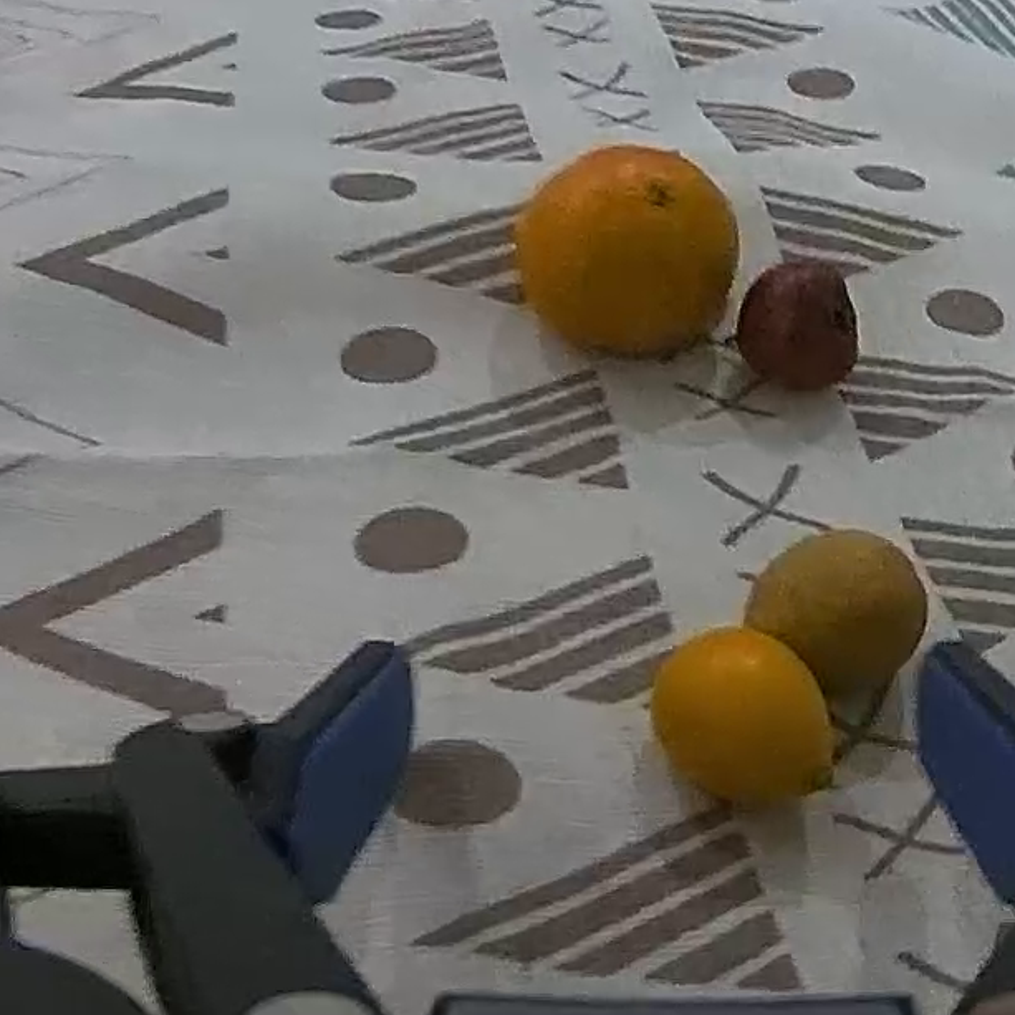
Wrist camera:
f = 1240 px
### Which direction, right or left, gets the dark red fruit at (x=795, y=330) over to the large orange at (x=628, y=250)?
left

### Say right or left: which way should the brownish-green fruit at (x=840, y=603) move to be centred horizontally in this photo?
left

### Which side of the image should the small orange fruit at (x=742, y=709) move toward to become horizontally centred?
left

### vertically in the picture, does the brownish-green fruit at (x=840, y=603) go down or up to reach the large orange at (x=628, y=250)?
up

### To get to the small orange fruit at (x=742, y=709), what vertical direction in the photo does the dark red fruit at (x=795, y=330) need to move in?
down

